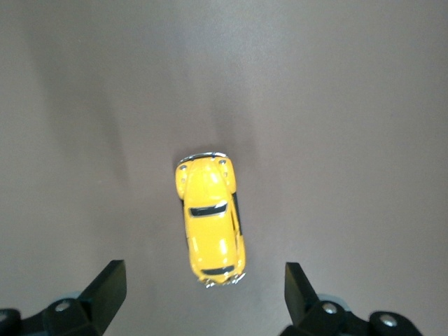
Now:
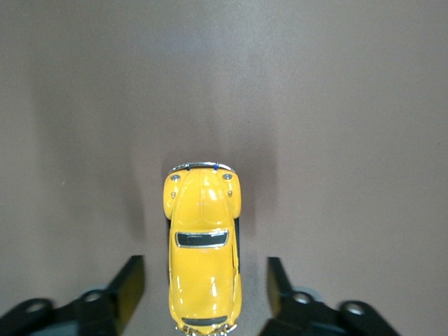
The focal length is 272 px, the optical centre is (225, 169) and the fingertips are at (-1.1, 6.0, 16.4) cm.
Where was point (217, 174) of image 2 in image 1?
[214, 161]
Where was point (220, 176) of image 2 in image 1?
[217, 162]
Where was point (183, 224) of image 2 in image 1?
[193, 201]
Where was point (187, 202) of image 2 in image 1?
[194, 185]
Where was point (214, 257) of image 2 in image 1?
[219, 222]
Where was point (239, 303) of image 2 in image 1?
[243, 256]
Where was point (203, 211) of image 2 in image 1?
[207, 190]
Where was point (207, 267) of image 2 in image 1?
[215, 231]
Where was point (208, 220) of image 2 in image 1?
[211, 197]
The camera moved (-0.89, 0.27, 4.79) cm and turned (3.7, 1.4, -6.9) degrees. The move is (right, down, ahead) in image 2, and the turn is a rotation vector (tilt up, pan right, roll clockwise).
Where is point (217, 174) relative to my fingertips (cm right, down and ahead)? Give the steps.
Same point in image 1: (214, 161)
Lens distortion: small
With the camera's turn undone = (214, 161) rotated by (-3.7, -1.4, 6.9) degrees = (207, 177)
Shift in x = 207 − 217 = -10 px
Pixels from centre = 207 − 225 = -18 px
Depth = (focal length × move right − pixels from centre × move ahead) / shift = (272 × (-0.89) − (-18) × 4.79) / (-10) = (-242.08 − (-86.22)) / (-10) = -155.86 / (-10) = 15.6 cm
Right of the camera = (x − centre x) × depth / focal length = (217 − 225) × 15.6 / 272 = -0.5 cm
Down from the camera = (y − centre y) × depth / focal length = (174 − 169) × 15.6 / 272 = 0.3 cm
Offset = (right, down, depth) − fingertips = (-0.5, 0.3, 15.6) − (-1.1, 6.0, 16.4) = (0.6, -5.7, -0.8) cm
Between the fingers? no
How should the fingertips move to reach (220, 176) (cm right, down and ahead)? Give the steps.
Same point in image 1: (217, 162)
Lens distortion: small
With the camera's turn undone = (217, 162) rotated by (-3.7, -1.4, 6.9) degrees = (210, 178)
Shift in x = 210 − 220 = -10 px
Pixels from centre = 210 − 225 = -15 px
Depth = (focal length × move right − pixels from centre × move ahead) / shift = (272 × (-0.89) − (-15) × 4.79) / (-10) = (-242.08 − (-71.85)) / (-10) = -170.23 / (-10) = 17.0 cm
Right of the camera = (x − centre x) × depth / focal length = (220 − 225) × 17.0 / 272 = -0.3 cm
Down from the camera = (y − centre y) × depth / focal length = (176 − 169) × 17.0 / 272 = 0.4 cm
Offset = (right, down, depth) − fingertips = (-0.3, 0.4, 17.0) − (-1.1, 6.0, 16.4) = (0.8, -5.6, 0.6) cm
Between the fingers? no
